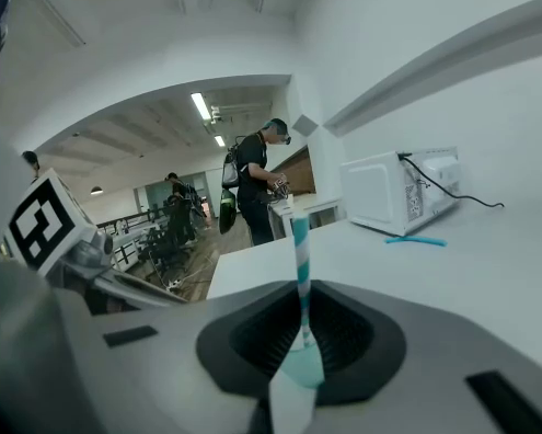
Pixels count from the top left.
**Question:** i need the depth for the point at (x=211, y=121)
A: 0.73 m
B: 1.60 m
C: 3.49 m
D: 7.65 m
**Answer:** C

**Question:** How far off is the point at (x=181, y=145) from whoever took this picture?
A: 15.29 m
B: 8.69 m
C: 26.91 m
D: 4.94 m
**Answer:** D

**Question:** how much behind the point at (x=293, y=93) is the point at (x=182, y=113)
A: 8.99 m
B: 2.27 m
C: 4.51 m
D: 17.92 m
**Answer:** B

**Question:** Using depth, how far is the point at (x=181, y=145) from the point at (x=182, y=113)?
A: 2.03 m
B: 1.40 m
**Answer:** B

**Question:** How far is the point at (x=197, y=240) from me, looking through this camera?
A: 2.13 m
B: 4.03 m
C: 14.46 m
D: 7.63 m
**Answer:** B

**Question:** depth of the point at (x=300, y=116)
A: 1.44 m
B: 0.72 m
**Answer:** A

